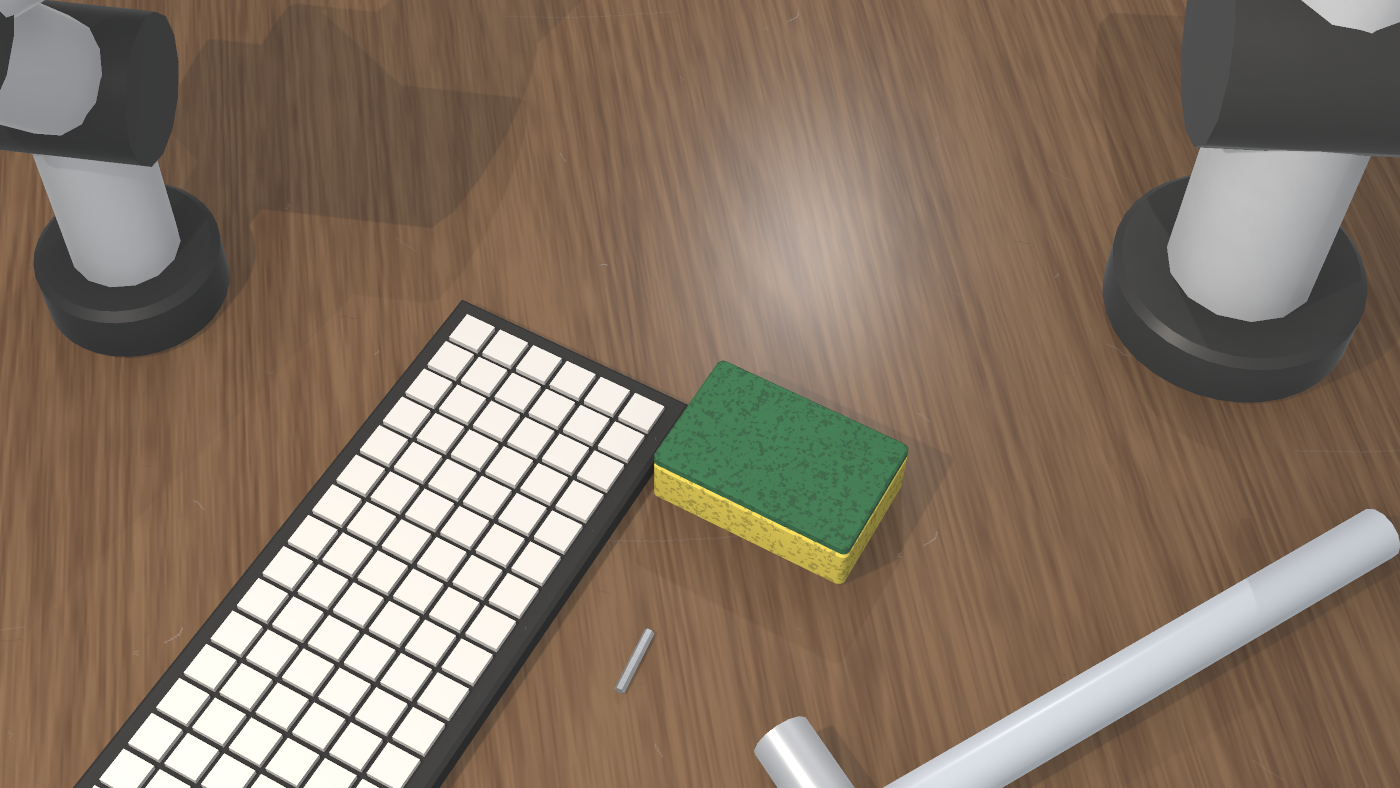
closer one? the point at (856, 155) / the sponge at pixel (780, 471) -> In the depth comparison of the point at (856, 155) and the sponge at pixel (780, 471), the closer one is the sponge at pixel (780, 471).
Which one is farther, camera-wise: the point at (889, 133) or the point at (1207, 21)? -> As for the point at (889, 133) and the point at (1207, 21), the farther away is the point at (889, 133).
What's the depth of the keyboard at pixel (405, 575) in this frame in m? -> Seen from the camera, the keyboard at pixel (405, 575) lies at a depth of 0.891 m.
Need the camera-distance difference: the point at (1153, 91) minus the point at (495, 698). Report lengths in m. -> The distance from the camera to the point at (1153, 91) minus the distance to the point at (495, 698) comes out to 0.231 m.
